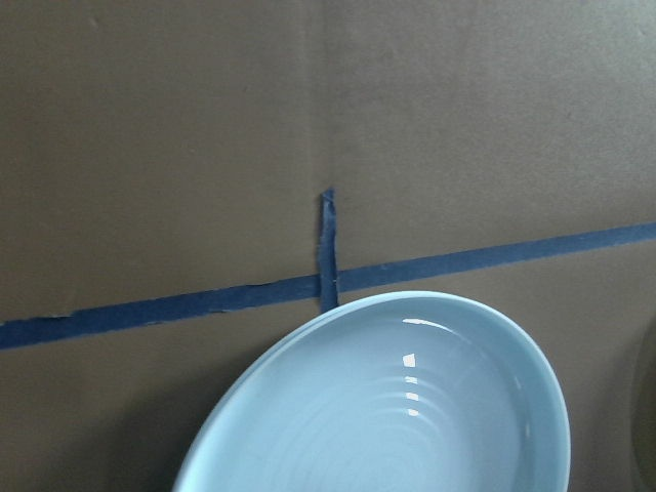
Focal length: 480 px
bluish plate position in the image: (411, 411)
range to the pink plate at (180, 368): Pink plate not visible.
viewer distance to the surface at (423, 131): 21 centimetres.
